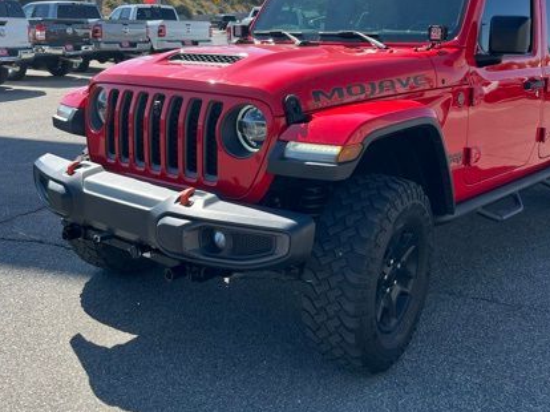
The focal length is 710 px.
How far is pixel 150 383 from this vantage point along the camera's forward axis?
3210 mm

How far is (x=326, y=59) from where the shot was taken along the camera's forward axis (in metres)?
3.48

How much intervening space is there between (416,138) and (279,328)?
3.99ft

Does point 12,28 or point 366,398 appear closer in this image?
point 366,398

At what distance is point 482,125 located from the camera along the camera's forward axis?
4.06 metres

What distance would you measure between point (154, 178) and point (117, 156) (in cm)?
30

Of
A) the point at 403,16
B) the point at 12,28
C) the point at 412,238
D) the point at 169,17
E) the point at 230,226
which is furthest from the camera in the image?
the point at 169,17

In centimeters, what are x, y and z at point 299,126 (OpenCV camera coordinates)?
(10, -34, 299)

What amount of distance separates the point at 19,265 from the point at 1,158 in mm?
3490

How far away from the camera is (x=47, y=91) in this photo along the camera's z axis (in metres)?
14.8

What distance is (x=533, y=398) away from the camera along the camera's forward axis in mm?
3153

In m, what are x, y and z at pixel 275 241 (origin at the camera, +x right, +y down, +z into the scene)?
(0.00, 0.14, 2.80)

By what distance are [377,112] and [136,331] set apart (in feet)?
5.55

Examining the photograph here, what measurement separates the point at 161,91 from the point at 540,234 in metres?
3.44

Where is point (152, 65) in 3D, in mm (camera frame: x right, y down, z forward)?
(-624, -711, 3546)

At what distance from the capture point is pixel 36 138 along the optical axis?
8840 mm

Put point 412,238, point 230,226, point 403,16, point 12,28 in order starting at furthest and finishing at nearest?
point 12,28
point 403,16
point 412,238
point 230,226

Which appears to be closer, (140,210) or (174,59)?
(140,210)

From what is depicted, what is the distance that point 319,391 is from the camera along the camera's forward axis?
10.4ft

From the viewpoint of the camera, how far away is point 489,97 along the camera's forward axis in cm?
407

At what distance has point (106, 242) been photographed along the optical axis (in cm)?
338

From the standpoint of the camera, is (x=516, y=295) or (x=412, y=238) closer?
(x=412, y=238)

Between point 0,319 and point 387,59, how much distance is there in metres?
2.44
